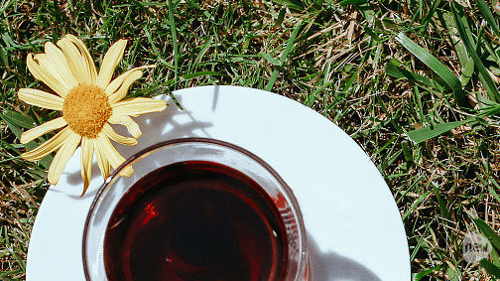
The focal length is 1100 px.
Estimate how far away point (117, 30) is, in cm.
46.5
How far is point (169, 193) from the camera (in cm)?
39.8
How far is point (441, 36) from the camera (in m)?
0.46
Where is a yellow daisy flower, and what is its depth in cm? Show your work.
Location: (84, 106)
Endpoints: (70, 35), (86, 188)
Span in the image = sqrt((86 - 70)^2 + (188 - 35)^2) = 154 px
True span ≈ 5.7 cm
Depth = focal length * true span / span in the image = 1100 * 5.7 / 154 = 40.7 cm
